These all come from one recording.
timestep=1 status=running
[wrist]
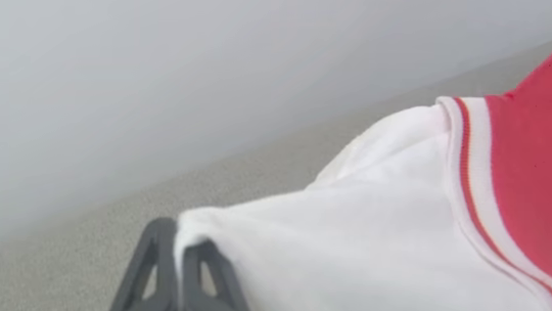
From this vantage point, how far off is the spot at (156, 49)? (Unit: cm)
53.8 centimetres.
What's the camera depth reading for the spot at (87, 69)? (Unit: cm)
51.7 centimetres.
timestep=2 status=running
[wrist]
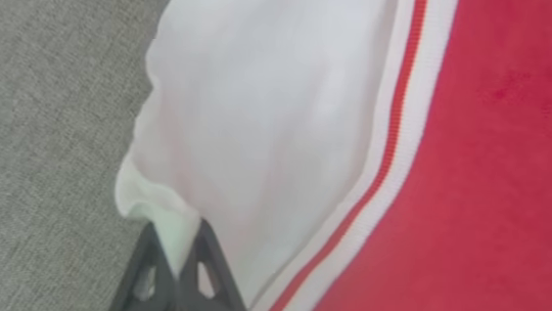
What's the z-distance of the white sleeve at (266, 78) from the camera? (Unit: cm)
15.2 centimetres.
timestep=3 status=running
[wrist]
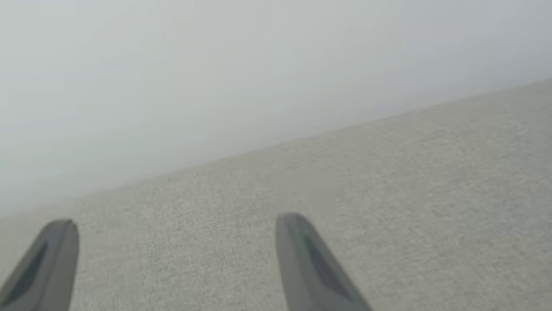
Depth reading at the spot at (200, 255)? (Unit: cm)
32.5 centimetres.
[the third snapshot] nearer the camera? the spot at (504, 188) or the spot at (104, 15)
The spot at (504, 188).
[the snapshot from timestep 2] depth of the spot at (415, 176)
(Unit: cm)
15.6 centimetres.
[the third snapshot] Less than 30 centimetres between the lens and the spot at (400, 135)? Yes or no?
No.
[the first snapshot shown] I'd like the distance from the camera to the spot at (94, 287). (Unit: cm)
33.5 centimetres.
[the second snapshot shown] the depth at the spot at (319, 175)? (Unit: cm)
15.3 centimetres.
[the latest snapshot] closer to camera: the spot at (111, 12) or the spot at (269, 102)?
The spot at (111, 12).
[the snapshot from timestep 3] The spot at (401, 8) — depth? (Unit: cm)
59.4 centimetres.
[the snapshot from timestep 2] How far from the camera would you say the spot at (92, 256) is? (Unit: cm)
16.1 centimetres.
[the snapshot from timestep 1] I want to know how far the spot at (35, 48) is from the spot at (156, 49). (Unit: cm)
12.5 centimetres.
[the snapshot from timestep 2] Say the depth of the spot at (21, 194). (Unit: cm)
16.3 centimetres.
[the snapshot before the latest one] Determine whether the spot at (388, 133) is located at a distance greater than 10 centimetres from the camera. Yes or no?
Yes.
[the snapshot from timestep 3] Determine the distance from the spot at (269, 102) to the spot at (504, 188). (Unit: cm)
31.5 centimetres.
